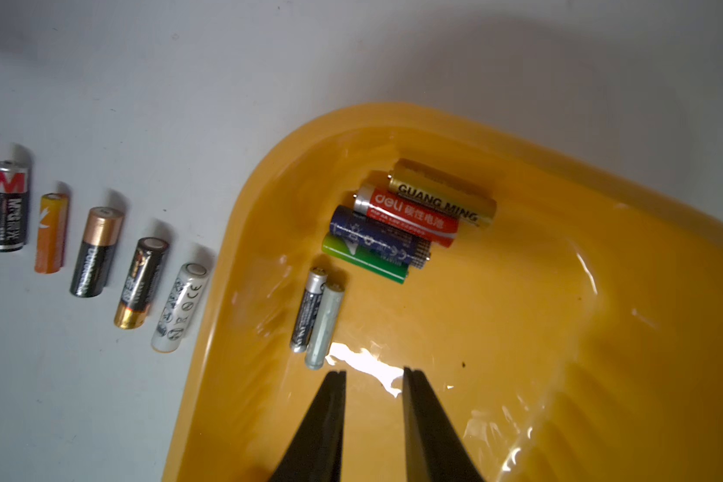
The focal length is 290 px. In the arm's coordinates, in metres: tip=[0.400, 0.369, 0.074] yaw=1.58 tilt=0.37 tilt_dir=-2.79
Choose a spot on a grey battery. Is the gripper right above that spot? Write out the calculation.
Grey battery: pixel (316, 278)
Where the gripper would land: (383, 313)
Gap right in the picture ≈ -0.033 m
Gap up in the picture ≈ 0.017 m
Picture right, in the arm's axes = (cos(yaw), sin(yaw)) = (cos(1.58), sin(1.58)) = (-0.009, 1.000)
Picture up, in the arm's axes = (-sin(yaw), cos(yaw)) = (-1.000, -0.009)
Move = gap right · picture right + gap up · picture up = -0.033 · (-0.009, 1.000) + 0.017 · (-1.000, -0.009) = (-0.017, -0.033) m
Target = tip + move = (0.400, 0.369) + (-0.017, -0.033) = (0.383, 0.336) m
Length of the move = √((-0.017)² + (-0.033)²) = 0.037 m
Lined up (within 0.02 m)? 0.037 ≥ 0.02, so no
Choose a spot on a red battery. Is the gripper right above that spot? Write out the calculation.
Red battery: pixel (380, 204)
Where the gripper would land: (383, 313)
Gap right in the picture ≈ -0.002 m
Gap up in the picture ≈ 0.052 m
Picture right, in the arm's axes = (cos(yaw), sin(yaw)) = (cos(1.58), sin(1.58)) = (-0.009, 1.000)
Picture up, in the arm's axes = (-sin(yaw), cos(yaw)) = (-1.000, -0.009)
Move = gap right · picture right + gap up · picture up = -0.002 · (-0.009, 1.000) + 0.052 · (-1.000, -0.009) = (-0.052, -0.002) m
Target = tip + move = (0.400, 0.369) + (-0.052, -0.002) = (0.348, 0.367) m
Length of the move = √((-0.052)² + (-0.002)²) = 0.052 m
Lined up (within 0.02 m)? 0.052 ≥ 0.02, so no
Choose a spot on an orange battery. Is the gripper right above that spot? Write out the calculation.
Orange battery: pixel (53, 202)
Where the gripper would land: (383, 313)
Gap right in the picture ≈ -0.181 m
Gap up in the picture ≈ 0.050 m
Picture right, in the arm's axes = (cos(yaw), sin(yaw)) = (cos(1.58), sin(1.58)) = (-0.009, 1.000)
Picture up, in the arm's axes = (-sin(yaw), cos(yaw)) = (-1.000, -0.009)
Move = gap right · picture right + gap up · picture up = -0.181 · (-0.009, 1.000) + 0.050 · (-1.000, -0.009) = (-0.048, -0.181) m
Target = tip + move = (0.400, 0.369) + (-0.048, -0.181) = (0.352, 0.188) m
Length of the move = √((-0.048)² + (-0.181)²) = 0.187 m
Lined up (within 0.02 m)? 0.187 ≥ 0.02, so no
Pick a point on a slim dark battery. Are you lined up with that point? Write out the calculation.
Slim dark battery: pixel (151, 247)
Where the gripper would land: (383, 313)
Gap right in the picture ≈ -0.124 m
Gap up in the picture ≈ 0.028 m
Picture right, in the arm's axes = (cos(yaw), sin(yaw)) = (cos(1.58), sin(1.58)) = (-0.009, 1.000)
Picture up, in the arm's axes = (-sin(yaw), cos(yaw)) = (-1.000, -0.009)
Move = gap right · picture right + gap up · picture up = -0.124 · (-0.009, 1.000) + 0.028 · (-1.000, -0.009) = (-0.027, -0.124) m
Target = tip + move = (0.400, 0.369) + (-0.027, -0.124) = (0.373, 0.245) m
Length of the move = √((-0.027)² + (-0.124)²) = 0.127 m
Lined up (within 0.02 m)? 0.127 ≥ 0.02, so no
